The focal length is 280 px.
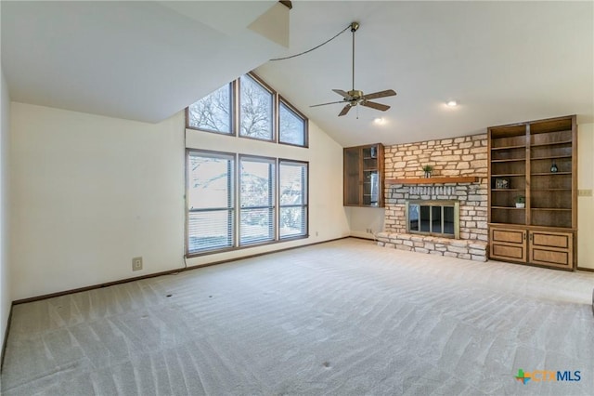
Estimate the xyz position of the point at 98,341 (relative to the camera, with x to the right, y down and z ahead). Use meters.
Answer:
(-1.81, 1.31, 2.57)

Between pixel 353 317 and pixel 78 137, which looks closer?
pixel 353 317

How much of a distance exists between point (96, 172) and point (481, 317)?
5.16 meters

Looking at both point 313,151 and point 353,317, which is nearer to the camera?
point 353,317

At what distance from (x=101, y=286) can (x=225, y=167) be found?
268 centimetres

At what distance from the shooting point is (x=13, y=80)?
2.73 meters

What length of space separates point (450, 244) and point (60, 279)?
666 cm

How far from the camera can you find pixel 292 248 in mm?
6488

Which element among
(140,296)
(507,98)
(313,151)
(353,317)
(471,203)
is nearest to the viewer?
(353,317)

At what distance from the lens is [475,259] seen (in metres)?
5.52

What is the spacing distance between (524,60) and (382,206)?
4.08 m

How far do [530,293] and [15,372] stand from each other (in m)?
5.52

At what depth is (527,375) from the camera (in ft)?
6.89

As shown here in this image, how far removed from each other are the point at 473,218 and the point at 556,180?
150 cm

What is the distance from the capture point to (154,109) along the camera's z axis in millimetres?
3680

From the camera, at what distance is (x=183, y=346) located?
2.49 m

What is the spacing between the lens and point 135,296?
3646mm

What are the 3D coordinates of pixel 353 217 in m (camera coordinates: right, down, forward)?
(1.63, 0.58, 8.14)

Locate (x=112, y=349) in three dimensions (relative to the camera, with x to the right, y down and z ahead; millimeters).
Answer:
(-1605, 1314, 2443)

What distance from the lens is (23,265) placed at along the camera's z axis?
344 centimetres

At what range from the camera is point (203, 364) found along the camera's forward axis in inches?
87.8

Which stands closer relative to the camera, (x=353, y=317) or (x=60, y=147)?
(x=353, y=317)

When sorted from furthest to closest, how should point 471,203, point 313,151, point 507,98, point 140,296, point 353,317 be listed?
point 313,151 > point 471,203 > point 507,98 > point 140,296 > point 353,317
